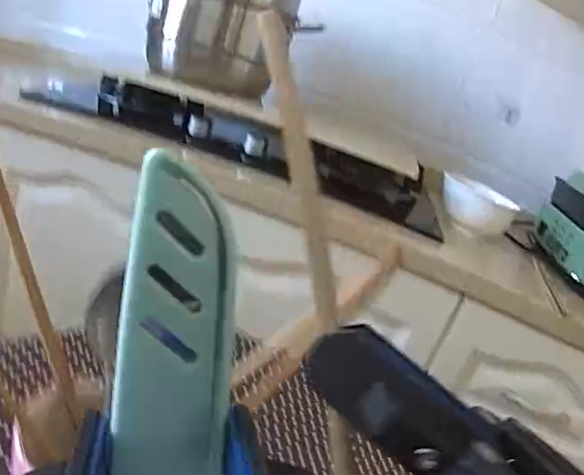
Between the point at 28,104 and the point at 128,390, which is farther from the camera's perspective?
the point at 28,104

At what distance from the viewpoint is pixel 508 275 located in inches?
32.26

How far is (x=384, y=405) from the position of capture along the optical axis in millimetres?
121

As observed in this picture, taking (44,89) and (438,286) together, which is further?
(44,89)

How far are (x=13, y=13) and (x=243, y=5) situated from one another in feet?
2.851

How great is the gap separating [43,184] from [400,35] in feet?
2.847

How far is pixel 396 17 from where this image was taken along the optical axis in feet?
3.978

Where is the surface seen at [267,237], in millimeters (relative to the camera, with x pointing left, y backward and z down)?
(36, -804, 1)

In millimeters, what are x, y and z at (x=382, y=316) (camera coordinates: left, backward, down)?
(-137, -801, 113)

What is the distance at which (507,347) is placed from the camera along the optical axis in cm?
78.0

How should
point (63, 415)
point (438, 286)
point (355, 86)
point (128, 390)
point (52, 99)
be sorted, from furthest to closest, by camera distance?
point (355, 86) > point (52, 99) > point (438, 286) > point (63, 415) > point (128, 390)

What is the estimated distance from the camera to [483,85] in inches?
48.03

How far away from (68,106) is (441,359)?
0.749 metres

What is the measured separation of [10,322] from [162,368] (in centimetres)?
99.3

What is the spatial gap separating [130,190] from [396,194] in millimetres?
491

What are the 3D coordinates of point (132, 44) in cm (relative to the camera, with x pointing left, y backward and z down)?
(39.9, -134.4, -51.7)

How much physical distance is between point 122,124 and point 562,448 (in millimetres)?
926

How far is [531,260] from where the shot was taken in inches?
38.88

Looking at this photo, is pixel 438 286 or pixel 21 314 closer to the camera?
pixel 438 286

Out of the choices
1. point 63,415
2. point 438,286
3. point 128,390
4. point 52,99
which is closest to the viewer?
point 128,390

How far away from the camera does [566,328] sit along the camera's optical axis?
0.749m

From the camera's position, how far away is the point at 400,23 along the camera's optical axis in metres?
1.216

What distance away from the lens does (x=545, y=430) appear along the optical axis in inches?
31.72
